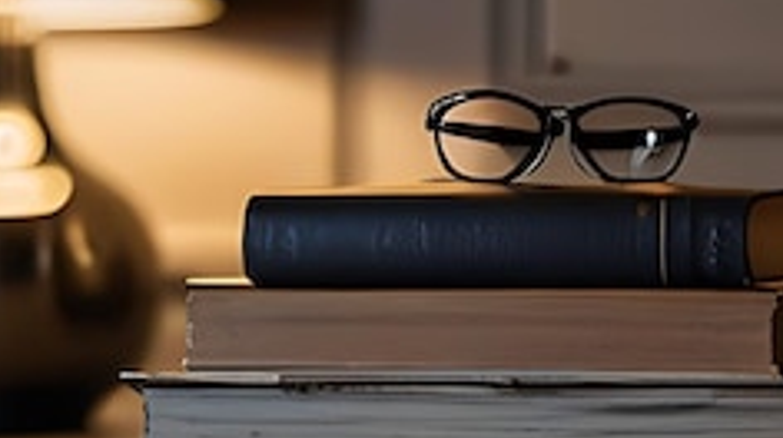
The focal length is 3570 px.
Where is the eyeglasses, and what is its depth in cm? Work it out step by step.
Position in the image: (532, 131)
Opposite edges: (429, 127), (691, 141)
Apparent span = sqrt((691 - 429)**2 + (141 - 127)**2) = 262 px
True span ~ 13.7 cm
Depth = focal length * true span / apparent span = 3570 * 13.7 / 262 = 186.7 cm
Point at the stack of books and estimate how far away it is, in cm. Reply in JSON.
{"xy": [512, 336], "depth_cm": 151.1}
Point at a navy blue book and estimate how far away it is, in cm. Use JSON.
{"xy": [542, 237], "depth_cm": 151.9}
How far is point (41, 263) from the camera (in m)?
1.71
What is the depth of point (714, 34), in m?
1.89
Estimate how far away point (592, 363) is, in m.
1.51
